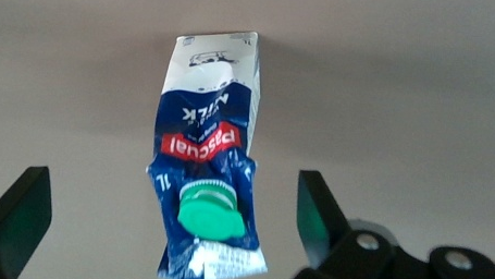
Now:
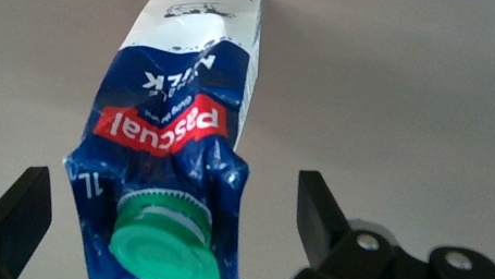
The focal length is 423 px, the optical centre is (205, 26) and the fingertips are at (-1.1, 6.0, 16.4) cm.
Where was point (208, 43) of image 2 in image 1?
[222, 84]
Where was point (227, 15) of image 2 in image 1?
[233, 61]
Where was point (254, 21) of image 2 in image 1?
[252, 61]
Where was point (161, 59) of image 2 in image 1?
[192, 98]
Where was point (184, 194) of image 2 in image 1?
[219, 182]
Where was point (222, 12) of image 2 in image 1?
[229, 59]
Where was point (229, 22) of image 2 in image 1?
[235, 67]
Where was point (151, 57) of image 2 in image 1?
[185, 97]
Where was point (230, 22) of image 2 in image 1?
[235, 67]
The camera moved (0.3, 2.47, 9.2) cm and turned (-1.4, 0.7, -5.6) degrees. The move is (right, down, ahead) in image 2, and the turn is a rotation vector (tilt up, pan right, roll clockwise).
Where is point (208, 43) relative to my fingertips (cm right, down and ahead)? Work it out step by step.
In image 1: (222, 84)
Lens distortion: small
Without the rotation = (222, 84) rotated by (1.4, -0.7, 5.6) degrees = (212, 75)
Parallax in y = 75 - 43 = 32 px
Pixels from centre = 75 - 26 = 49 px
Depth = (focal length * move down - pixels from centre * move ahead) / parallax = (423 * 2.47 - 49 * 9.2) / 32 = (1044.81 - 450.8) / 32 = 594.01 / 32 = 18.6 cm
Right of the camera = (x - centre x) * depth / focal length = (208 - 205) * 18.6 / 423 = 0.1 cm
Down from the camera = (y - centre y) * depth / focal length = (43 - 26) * 18.6 / 423 = 0.7 cm
Offset = (right, down, depth) - fingertips = (0.1, 0.7, 18.6) - (-1.1, 6.0, 16.4) = (1.2, -5.3, 2.2) cm
Is that point where the fingertips would close? no
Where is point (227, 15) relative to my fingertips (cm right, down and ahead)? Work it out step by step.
In image 1: (233, 61)
Lens distortion: small
Without the rotation = (233, 61) rotated by (1.4, -0.7, 5.6) degrees = (225, 53)
Parallax in y = 53 - 15 = 38 px
Pixels from centre = 53 - 26 = 27 px
Depth = (focal length * move down - pixels from centre * move ahead) / parallax = (423 * 2.47 - 27 * 9.2) / 38 = (1044.81 - 248.4) / 38 = 796.41 / 38 = 21.0 cm
Right of the camera = (x - centre x) * depth / focal length = (227 - 205) * 21.0 / 423 = 1.1 cm
Down from the camera = (y - centre y) * depth / focal length = (15 - 26) * 21.0 / 423 = -0.5 cm
Offset = (right, down, depth) - fingertips = (1.1, -0.5, 21.0) - (-1.1, 6.0, 16.4) = (2.2, -6.5, 4.6) cm
Is that point where the fingertips would close? no
